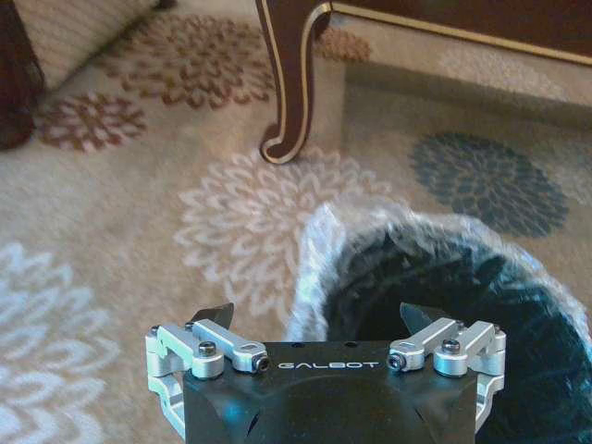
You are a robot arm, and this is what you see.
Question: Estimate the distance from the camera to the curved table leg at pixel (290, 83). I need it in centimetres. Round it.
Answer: That's 64 cm.

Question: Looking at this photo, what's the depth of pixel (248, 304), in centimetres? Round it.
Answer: 54 cm.

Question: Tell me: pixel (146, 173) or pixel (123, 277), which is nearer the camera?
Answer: Pixel (123, 277) sits closer.

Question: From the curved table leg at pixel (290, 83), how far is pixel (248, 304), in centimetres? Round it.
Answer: It's about 39 cm.

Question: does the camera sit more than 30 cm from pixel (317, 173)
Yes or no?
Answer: yes

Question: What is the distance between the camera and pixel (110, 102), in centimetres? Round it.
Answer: Roughly 83 cm from the viewpoint.

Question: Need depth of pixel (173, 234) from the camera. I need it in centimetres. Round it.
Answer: The camera is 61 cm from pixel (173, 234).

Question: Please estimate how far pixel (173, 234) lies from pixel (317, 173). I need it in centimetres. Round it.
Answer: Somewhere around 33 cm.

